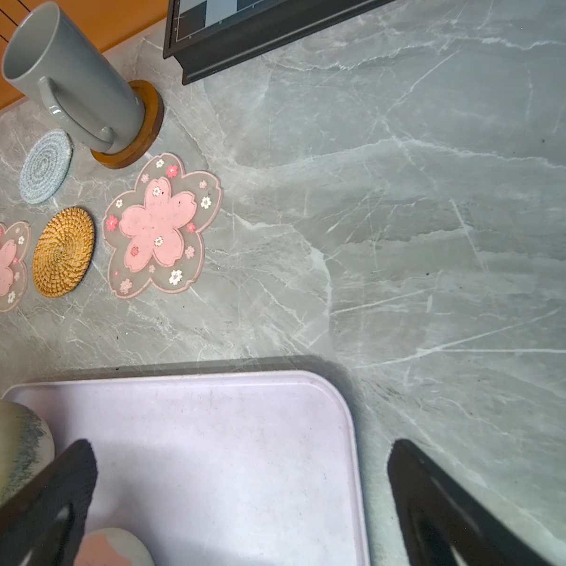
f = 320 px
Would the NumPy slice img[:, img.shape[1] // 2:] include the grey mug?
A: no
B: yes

A: no

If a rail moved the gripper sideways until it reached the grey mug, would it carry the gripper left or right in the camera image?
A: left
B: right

A: left

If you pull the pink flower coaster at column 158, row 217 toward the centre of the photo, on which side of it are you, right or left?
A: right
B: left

A: right

